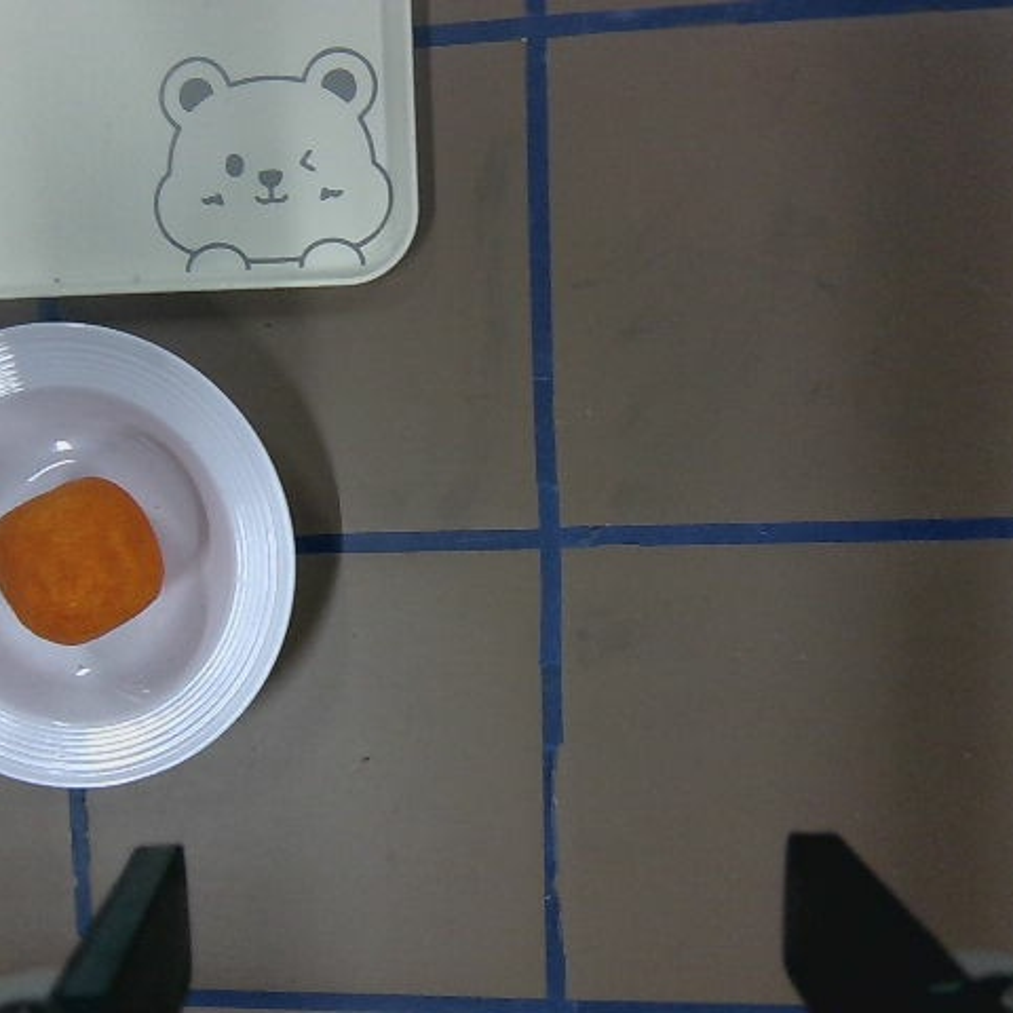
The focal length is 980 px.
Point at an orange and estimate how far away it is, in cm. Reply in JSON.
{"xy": [77, 564], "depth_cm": 42.2}
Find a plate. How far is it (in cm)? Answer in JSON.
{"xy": [39, 406], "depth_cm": 46.7}
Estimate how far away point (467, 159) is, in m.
0.46
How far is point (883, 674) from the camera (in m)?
0.46
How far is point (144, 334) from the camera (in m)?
0.48
